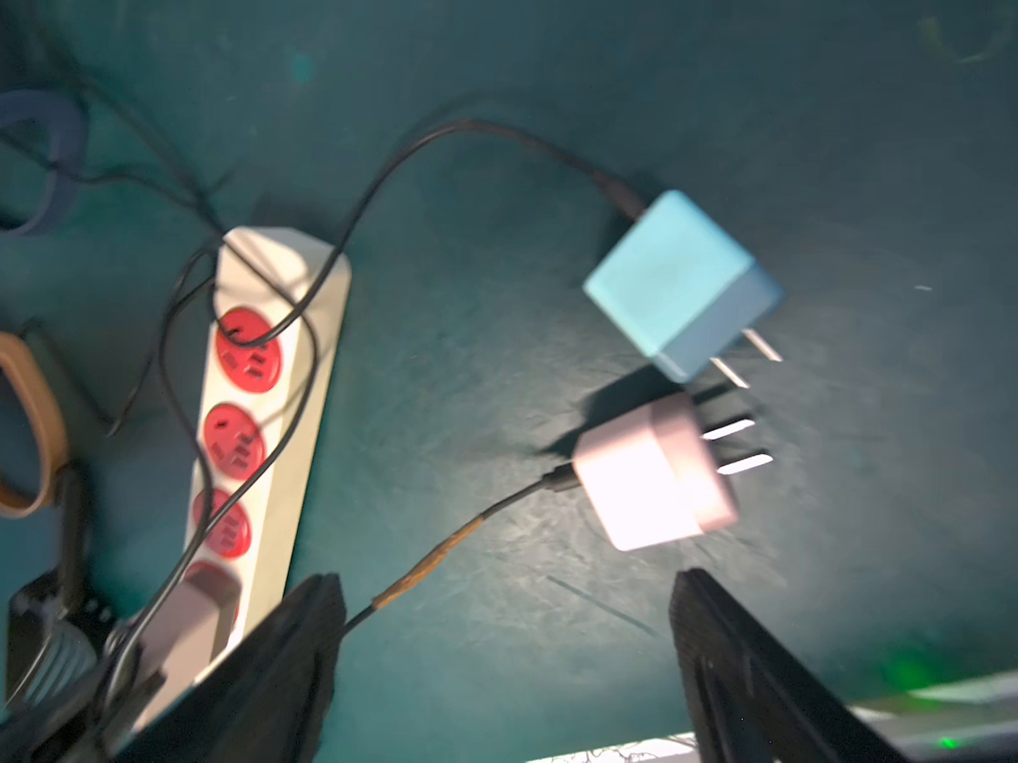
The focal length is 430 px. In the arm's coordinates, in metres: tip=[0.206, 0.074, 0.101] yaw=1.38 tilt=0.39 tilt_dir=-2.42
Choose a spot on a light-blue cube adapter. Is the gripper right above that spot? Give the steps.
Light-blue cube adapter: at (677, 284)
Spot straight below the gripper: (570, 460)
Gap right in the picture ≈ 0.032 m
Gap up in the picture ≈ 0.062 m
Picture right, in the arm's axes = (cos(yaw), sin(yaw)) = (cos(1.38), sin(1.38)) = (0.190, 0.982)
Picture up, in the arm's axes = (-sin(yaw), cos(yaw)) = (-0.982, 0.190)
Move = gap right × picture right + gap up × picture up = 0.032 × (0.190, 0.982) + 0.062 × (-0.982, 0.190) = (-0.055, 0.043) m
Goal = tip + move = (0.206, 0.074) + (-0.055, 0.043) = (0.151, 0.117) m
Distance to move = √((-0.055)² + 0.043²) = 0.070 m
Lined up (within 0.02 m)? 0.070 ≥ 0.02, so no
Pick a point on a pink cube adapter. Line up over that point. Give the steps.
Pink cube adapter: at (651, 481)
Spot straight below the gripper: (570, 460)
Gap right in the picture ≈ 0.029 m
Gap up in the picture ≈ -0.001 m
Picture right, in the arm's axes = (cos(yaw), sin(yaw)) = (cos(1.38), sin(1.38)) = (0.190, 0.982)
Picture up, in the arm's axes = (-sin(yaw), cos(yaw)) = (-0.982, 0.190)
Move = gap right × picture right + gap up × picture up = 0.029 × (0.190, 0.982) + (-0.001) × (-0.982, 0.190) = (0.006, 0.028) m
Goal = tip + move = (0.206, 0.074) + (0.006, 0.028) = (0.212, 0.102) m
Distance to move = √(0.006² + 0.028²) = 0.029 m
Lined up before moving (within 0.02 m)? 0.029 ≥ 0.02, so no
